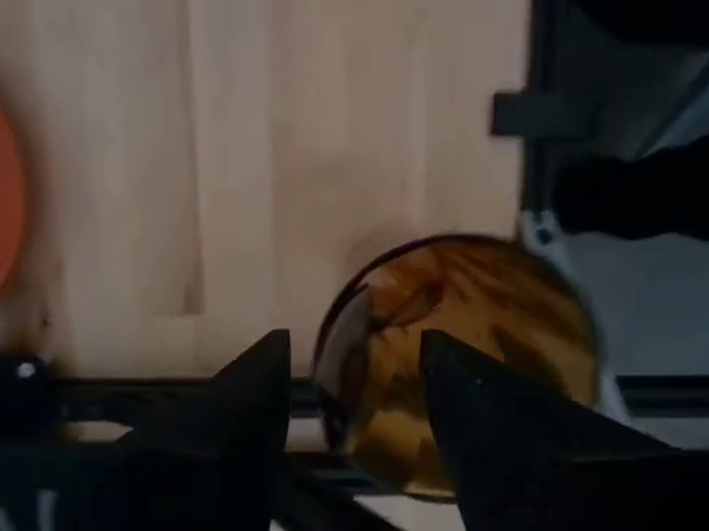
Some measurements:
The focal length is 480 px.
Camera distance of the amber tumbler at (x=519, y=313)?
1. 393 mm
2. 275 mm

2. 275 mm

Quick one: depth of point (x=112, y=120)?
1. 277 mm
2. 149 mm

1. 277 mm

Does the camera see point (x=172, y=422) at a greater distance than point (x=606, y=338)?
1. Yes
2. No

2. No

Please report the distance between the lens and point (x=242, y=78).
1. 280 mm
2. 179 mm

1. 280 mm

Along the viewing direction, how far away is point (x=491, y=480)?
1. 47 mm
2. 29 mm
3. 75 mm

3. 75 mm

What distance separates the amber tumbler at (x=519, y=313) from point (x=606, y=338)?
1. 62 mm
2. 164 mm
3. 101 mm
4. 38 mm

3. 101 mm

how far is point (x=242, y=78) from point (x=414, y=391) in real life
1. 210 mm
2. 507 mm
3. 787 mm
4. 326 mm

1. 210 mm

